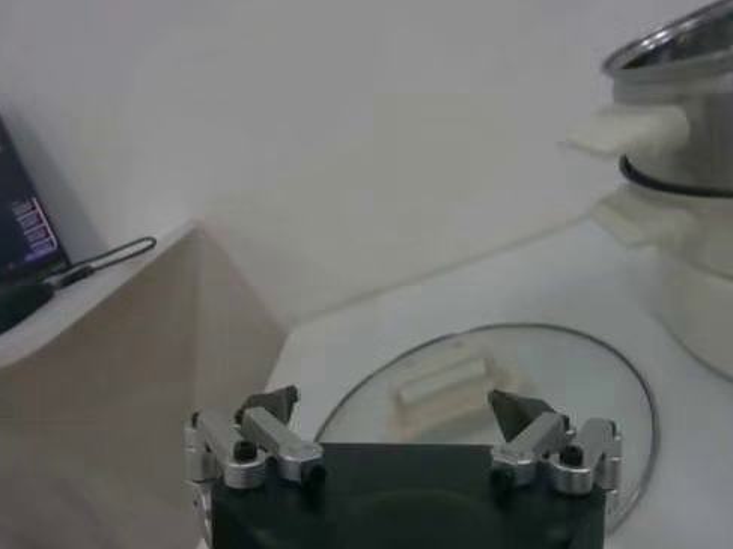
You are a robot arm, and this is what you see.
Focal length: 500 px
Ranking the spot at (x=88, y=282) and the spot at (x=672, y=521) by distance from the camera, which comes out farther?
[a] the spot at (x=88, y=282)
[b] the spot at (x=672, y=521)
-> [a] the spot at (x=88, y=282)
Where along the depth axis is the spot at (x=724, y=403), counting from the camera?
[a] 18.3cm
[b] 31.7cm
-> [b] 31.7cm
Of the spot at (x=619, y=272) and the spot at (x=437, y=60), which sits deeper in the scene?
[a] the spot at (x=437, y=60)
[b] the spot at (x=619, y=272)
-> [a] the spot at (x=437, y=60)
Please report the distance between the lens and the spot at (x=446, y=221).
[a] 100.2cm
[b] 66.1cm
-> [b] 66.1cm
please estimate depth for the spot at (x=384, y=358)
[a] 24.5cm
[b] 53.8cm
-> [b] 53.8cm
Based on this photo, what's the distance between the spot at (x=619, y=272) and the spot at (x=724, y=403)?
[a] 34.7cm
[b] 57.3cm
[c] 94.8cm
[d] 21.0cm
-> [d] 21.0cm
